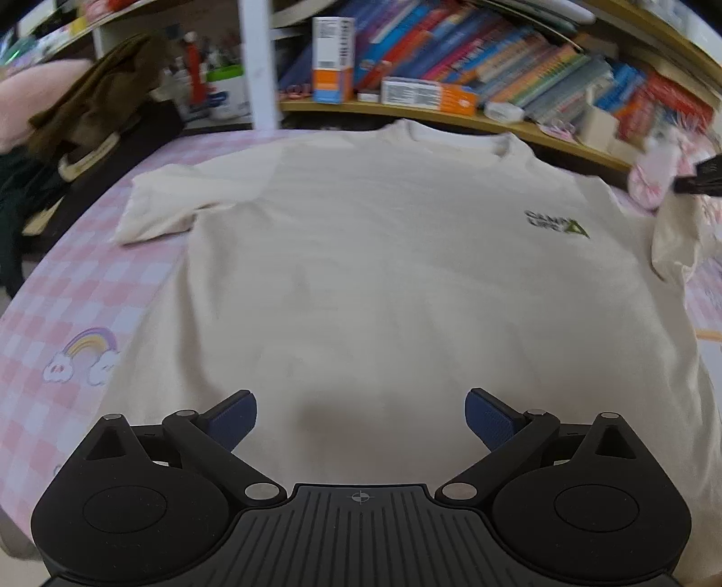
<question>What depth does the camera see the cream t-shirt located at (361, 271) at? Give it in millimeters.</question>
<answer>252 millimeters.</answer>
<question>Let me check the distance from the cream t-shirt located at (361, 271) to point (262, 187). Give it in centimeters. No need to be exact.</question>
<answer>17 centimeters.</answer>
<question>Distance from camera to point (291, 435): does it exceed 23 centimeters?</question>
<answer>No.</answer>
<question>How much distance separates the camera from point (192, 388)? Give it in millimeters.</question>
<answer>181 millimeters.</answer>
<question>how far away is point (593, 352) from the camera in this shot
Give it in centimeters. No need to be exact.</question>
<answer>21 centimeters.</answer>
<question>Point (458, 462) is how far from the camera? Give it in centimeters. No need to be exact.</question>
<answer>16 centimeters.</answer>
